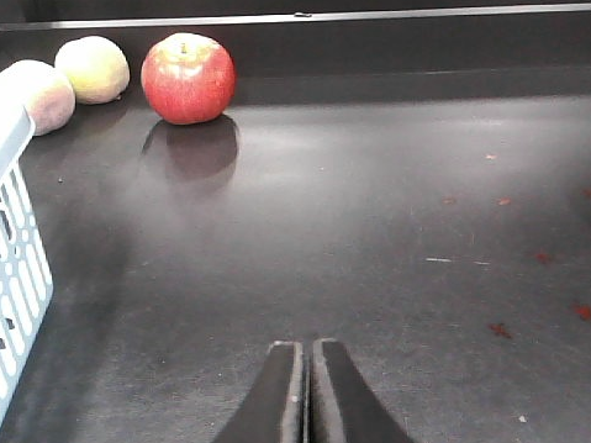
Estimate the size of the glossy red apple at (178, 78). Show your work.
True size ≈ 10.0 cm
Edges: (141, 78), (235, 78)
Size in the image = 235 - 141 = 94 px
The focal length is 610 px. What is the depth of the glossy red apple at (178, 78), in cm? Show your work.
Distance from the camera = focal length * true size / size in the image = 610 * 10.0 / 94 = 64.9 cm
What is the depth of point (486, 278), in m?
0.471
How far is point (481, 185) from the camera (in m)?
0.576
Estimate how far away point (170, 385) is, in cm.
39.9
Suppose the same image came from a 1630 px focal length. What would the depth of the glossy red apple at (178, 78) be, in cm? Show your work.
Distance from the camera = focal length * true size / size in the image = 1630 * 10.0 / 94 = 173.4 cm
